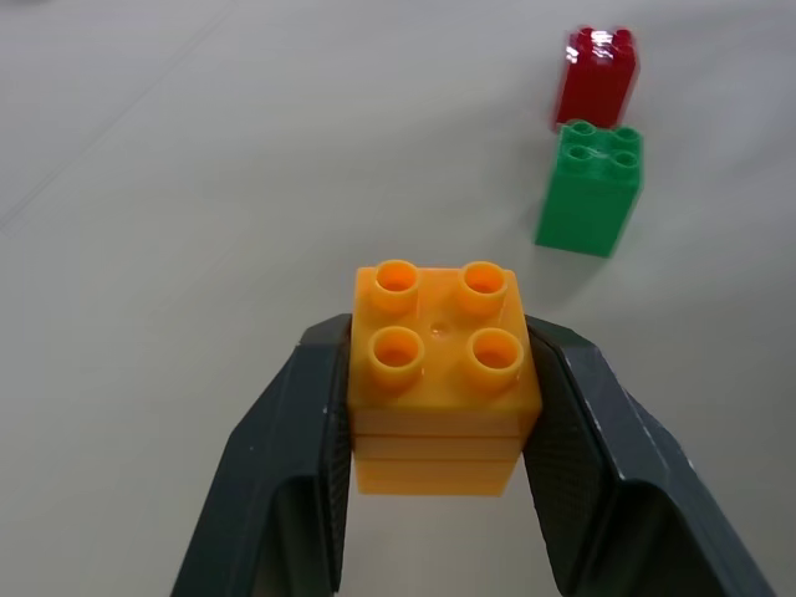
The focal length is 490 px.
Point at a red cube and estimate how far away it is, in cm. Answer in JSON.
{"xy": [601, 67], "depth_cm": 24.7}
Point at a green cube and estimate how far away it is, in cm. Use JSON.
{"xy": [595, 180], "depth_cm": 18.8}
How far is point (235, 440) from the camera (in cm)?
6.4
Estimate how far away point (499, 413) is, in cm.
7.8
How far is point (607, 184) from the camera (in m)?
0.19
